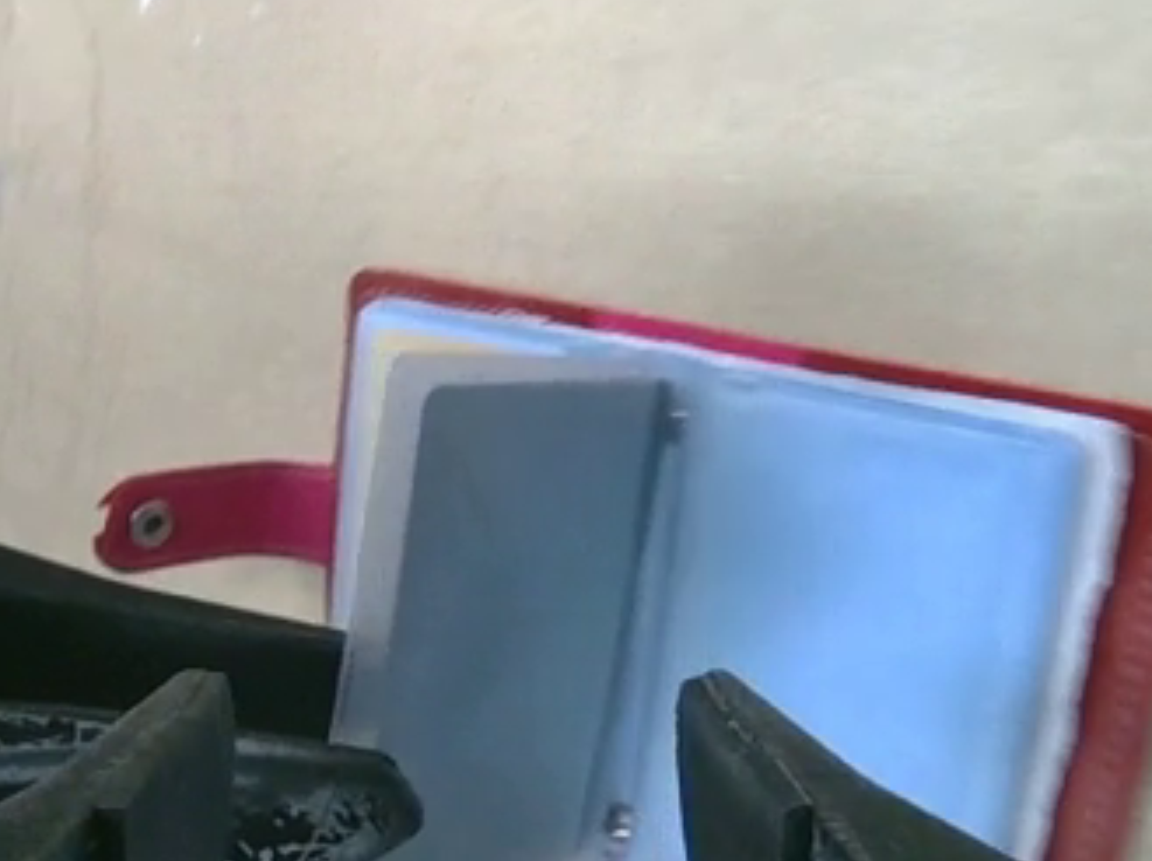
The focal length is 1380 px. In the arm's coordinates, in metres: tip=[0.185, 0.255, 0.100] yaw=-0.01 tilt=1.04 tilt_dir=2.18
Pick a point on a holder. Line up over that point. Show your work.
Holder: pixel (898, 575)
Spot straight below the gripper: (825, 620)
Error right in the image ≈ 0.012 m
Error up in the image ≈ 0.008 m
Image right, in the arm's axes = (cos(yaw), sin(yaw)) = (cos(-0.01), sin(-0.01)) = (1.000, -0.010)
Image up, in the arm's axes = (-sin(yaw), cos(yaw)) = (0.010, 1.000)
Move = error right * image right + error up * image up = 0.012 * (1.000, -0.010) + 0.008 * (0.010, 1.000) = (0.012, 0.008) m
New position = tip + move = (0.185, 0.255) + (0.012, 0.008) = (0.197, 0.263) m
Distance to move = sqrt(0.012^2 + 0.008^2) = 0.014 m
Lined up already (within 0.02 m)? 0.014 < 0.02, so yes
